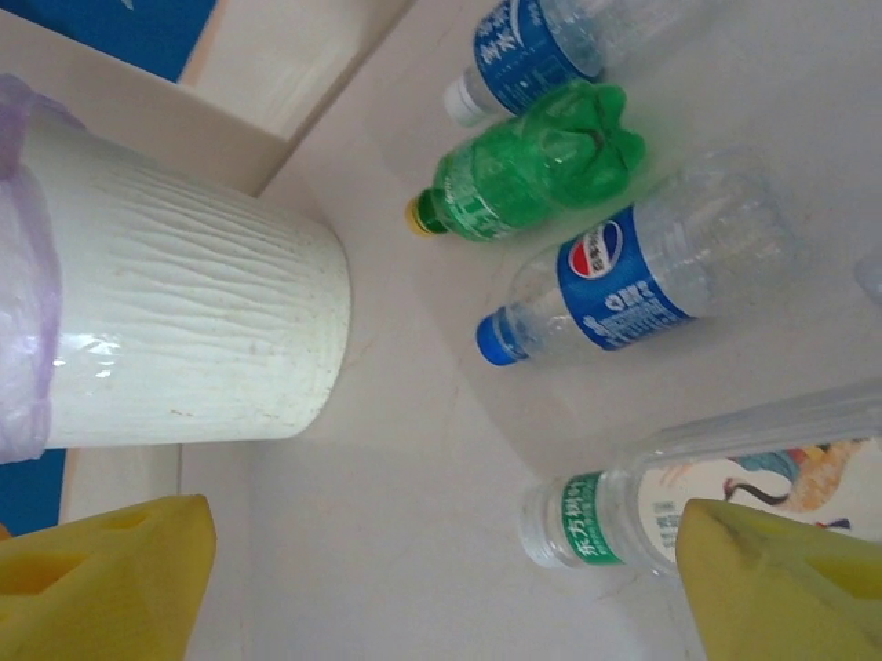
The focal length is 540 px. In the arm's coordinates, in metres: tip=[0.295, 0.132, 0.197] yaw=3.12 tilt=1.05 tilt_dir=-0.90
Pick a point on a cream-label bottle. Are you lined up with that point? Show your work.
Cream-label bottle: at (666, 493)
Spot straight below the gripper: (792, 499)
Error right in the image ≈ -0.021 m
Error up in the image ≈ 0.003 m
Image right, in the arm's axes = (cos(yaw), sin(yaw)) = (cos(3.12), sin(3.12)) = (-1.000, 0.022)
Image up, in the arm's axes = (-sin(yaw), cos(yaw)) = (-0.022, -1.000)
Move = error right * image right + error up * image up = -0.021 * (-1.000, 0.022) + 0.003 * (-0.022, -1.000) = (0.021, -0.003) m
Goal = tip + move = (0.295, 0.132) + (0.021, -0.003) = (0.316, 0.129) m
Length of the move = sqrt(0.021^2 + (-0.003)^2) = 0.021 m
Lined up (within 0.02 m)? 0.021 >= 0.02, so no
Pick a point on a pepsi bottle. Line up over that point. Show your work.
Pepsi bottle: at (634, 282)
Spot straight below the gripper: (792, 499)
Error right in the image ≈ -0.028 m
Error up in the image ≈ 0.083 m
Image right, in the arm's axes = (cos(yaw), sin(yaw)) = (cos(3.12), sin(3.12)) = (-1.000, 0.022)
Image up, in the arm's axes = (-sin(yaw), cos(yaw)) = (-0.022, -1.000)
Move = error right * image right + error up * image up = -0.028 * (-1.000, 0.022) + 0.083 * (-0.022, -1.000) = (0.026, -0.084) m
Goal = tip + move = (0.295, 0.132) + (0.026, -0.084) = (0.321, 0.048) m
Length of the move = sqrt(0.026^2 + (-0.084)^2) = 0.088 m
Lined up before the move (within 0.02 m)? 0.088 >= 0.02, so no
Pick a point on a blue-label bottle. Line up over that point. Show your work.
Blue-label bottle: at (531, 48)
Spot straight below the gripper: (792, 499)
Error right in the image ≈ -0.070 m
Error up in the image ≈ 0.224 m
Image right, in the arm's axes = (cos(yaw), sin(yaw)) = (cos(3.12), sin(3.12)) = (-1.000, 0.022)
Image up, in the arm's axes = (-sin(yaw), cos(yaw)) = (-0.022, -1.000)
Move = error right * image right + error up * image up = -0.070 * (-1.000, 0.022) + 0.224 * (-0.022, -1.000) = (0.065, -0.226) m
Goal = tip + move = (0.295, 0.132) + (0.065, -0.226) = (0.360, -0.094) m
Length of the move = sqrt(0.065^2 + (-0.226)^2) = 0.235 m
Lined up before the move (within 0.02 m)? 0.235 >= 0.02, so no
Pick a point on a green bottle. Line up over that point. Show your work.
Green bottle: at (531, 167)
Spot straight below the gripper: (792, 499)
Error right in the image ≈ -0.073 m
Error up in the image ≈ 0.155 m
Image right, in the arm's axes = (cos(yaw), sin(yaw)) = (cos(3.12), sin(3.12)) = (-1.000, 0.022)
Image up, in the arm's axes = (-sin(yaw), cos(yaw)) = (-0.022, -1.000)
Move = error right * image right + error up * image up = -0.073 * (-1.000, 0.022) + 0.155 * (-0.022, -1.000) = (0.070, -0.157) m
Goal = tip + move = (0.295, 0.132) + (0.070, -0.157) = (0.365, -0.025) m
Length of the move = sqrt(0.070^2 + (-0.157)^2) = 0.172 m
Lined up before the move (within 0.02 m)? 0.172 >= 0.02, so no
